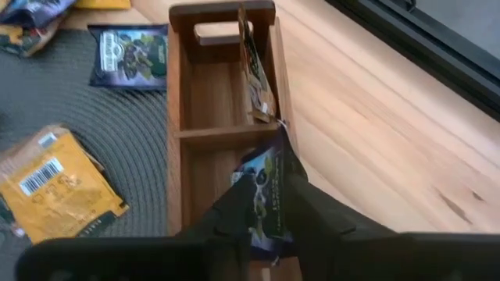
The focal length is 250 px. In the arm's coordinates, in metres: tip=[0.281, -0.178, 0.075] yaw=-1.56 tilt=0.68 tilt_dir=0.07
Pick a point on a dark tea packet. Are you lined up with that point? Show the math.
Dark tea packet: at (264, 196)
Going straight down, the gripper lands at: (271, 188)
Gap right in the picture ~ -0.003 m
Gap up in the picture ~ -0.003 m
Picture right, in the arm's axes = (cos(yaw), sin(yaw)) = (cos(-1.56), sin(-1.56)) = (0.011, -1.000)
Picture up, in the arm's axes = (-sin(yaw), cos(yaw)) = (1.000, 0.011)
Move = gap right * picture right + gap up * picture up = -0.003 * (0.011, -1.000) + (-0.003) * (1.000, 0.011) = (-0.003, 0.003) m
Target = tip + move = (0.281, -0.178) + (-0.003, 0.003) = (0.278, -0.175) m
Length of the move = sqrt((-0.003)**2 + 0.003**2) = 0.004 m
Lined up (within 0.02 m)? 0.004 < 0.02, so yes
